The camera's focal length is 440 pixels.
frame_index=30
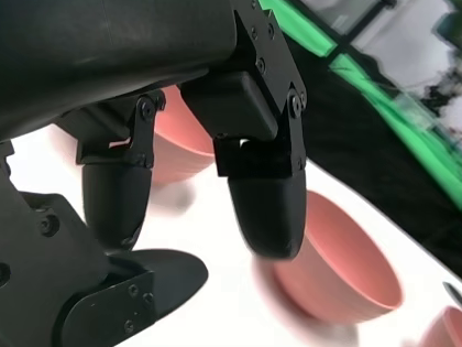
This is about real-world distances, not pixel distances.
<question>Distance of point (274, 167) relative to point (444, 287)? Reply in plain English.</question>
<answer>Roughly 25.0 inches in a straight line.</answer>
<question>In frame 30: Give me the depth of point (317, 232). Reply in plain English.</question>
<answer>The camera is 15.6 inches from point (317, 232).</answer>
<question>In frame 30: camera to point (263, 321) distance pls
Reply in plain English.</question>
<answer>It's 11.7 inches away.</answer>
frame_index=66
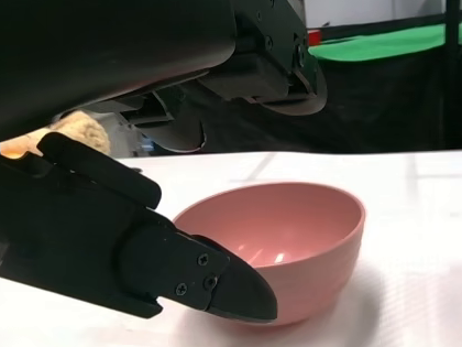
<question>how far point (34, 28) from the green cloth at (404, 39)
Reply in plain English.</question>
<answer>I'd say 36.1 inches.</answer>
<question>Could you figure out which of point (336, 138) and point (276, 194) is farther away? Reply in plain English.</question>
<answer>Farther: point (336, 138)</answer>
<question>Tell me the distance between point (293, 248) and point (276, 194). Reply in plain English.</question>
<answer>Looks like 1.6 inches.</answer>
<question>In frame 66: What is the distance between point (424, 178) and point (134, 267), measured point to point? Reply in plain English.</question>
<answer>Roughly 16.3 inches.</answer>
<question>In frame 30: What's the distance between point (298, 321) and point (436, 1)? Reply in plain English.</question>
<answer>Roughly 74.4 inches.</answer>
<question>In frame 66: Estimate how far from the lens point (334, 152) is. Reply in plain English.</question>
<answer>That's 35.3 inches.</answer>
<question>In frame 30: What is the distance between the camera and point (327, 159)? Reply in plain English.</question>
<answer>Looks like 39.7 inches.</answer>
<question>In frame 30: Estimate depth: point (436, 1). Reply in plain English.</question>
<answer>I'd estimate 71.0 inches.</answer>
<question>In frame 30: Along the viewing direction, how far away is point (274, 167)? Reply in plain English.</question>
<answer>It's about 5.2 inches away.</answer>
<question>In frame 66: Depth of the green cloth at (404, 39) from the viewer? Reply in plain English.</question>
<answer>It's roughly 33.8 inches from the lens.</answer>
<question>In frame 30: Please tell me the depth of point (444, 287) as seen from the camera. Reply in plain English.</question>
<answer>Approximately 25.8 inches.</answer>
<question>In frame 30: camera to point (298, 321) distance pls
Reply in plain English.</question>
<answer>Looks like 12.9 inches.</answer>
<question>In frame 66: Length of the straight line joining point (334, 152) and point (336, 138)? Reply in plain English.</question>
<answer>Just about 1.2 inches.</answer>
